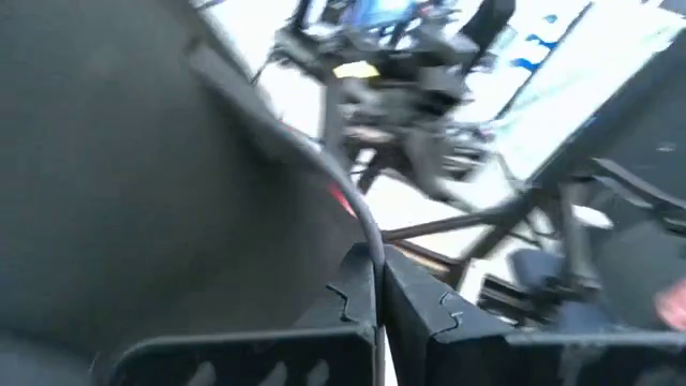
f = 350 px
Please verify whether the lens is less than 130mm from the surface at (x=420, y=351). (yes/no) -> yes
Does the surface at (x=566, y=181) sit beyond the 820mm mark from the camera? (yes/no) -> no
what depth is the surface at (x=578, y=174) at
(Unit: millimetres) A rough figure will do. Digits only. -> 581
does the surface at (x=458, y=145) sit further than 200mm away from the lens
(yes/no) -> yes
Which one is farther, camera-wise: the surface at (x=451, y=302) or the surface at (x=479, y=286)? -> surface at (x=479, y=286)
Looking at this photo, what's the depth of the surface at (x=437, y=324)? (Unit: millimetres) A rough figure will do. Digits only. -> 61
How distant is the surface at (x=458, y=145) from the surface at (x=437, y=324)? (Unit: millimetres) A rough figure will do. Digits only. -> 378
